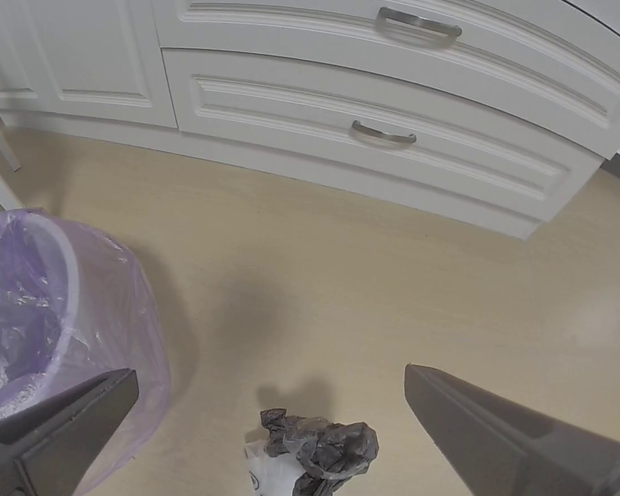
lens-to-surface at (x=248, y=126) distance (cm): 50.7
the surface at (x=213, y=236) z distance from camera (cm): 50.9
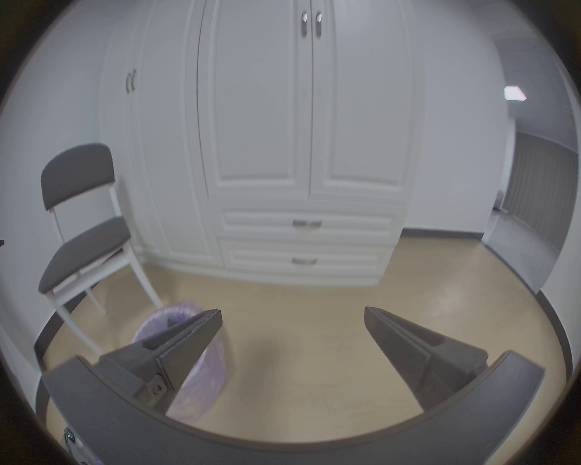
lens-to-surface at (x=251, y=148) distance (cm): 48.2
the surface at (x=177, y=280) z distance from camera (cm): 76.3
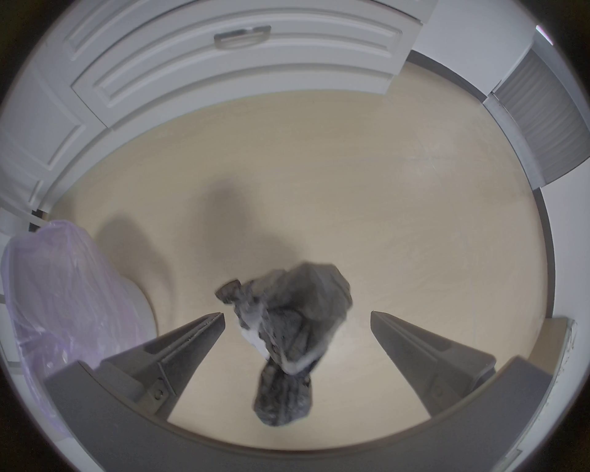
lens-to-surface at (x=391, y=101) distance (cm): 34.7
the surface at (x=418, y=313) z distance from camera (cm): 22.5
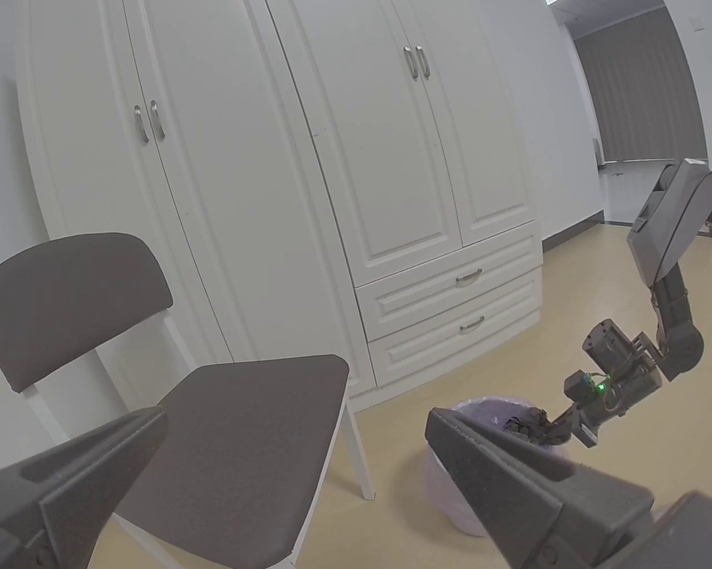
lens-to-surface at (x=111, y=192) distance (cm): 55.5
the surface at (x=404, y=254) z distance from camera (cm): 88.4
